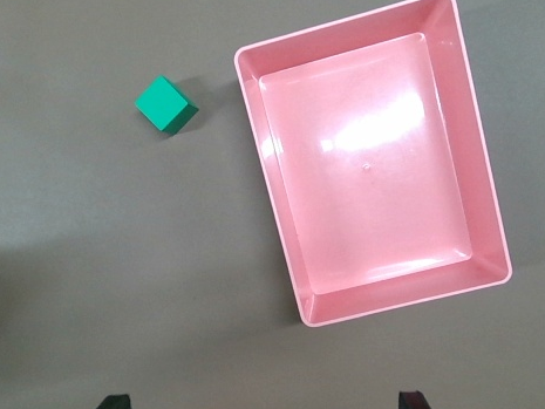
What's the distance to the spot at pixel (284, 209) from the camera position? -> About 56.8 centimetres from the camera.
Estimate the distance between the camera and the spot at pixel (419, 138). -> Somewhere near 58.2 centimetres.
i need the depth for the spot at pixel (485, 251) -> Around 54.7 centimetres.
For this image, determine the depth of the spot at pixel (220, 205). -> Somewhere near 61.7 centimetres.
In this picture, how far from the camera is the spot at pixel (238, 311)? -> I'd estimate 62.3 centimetres.
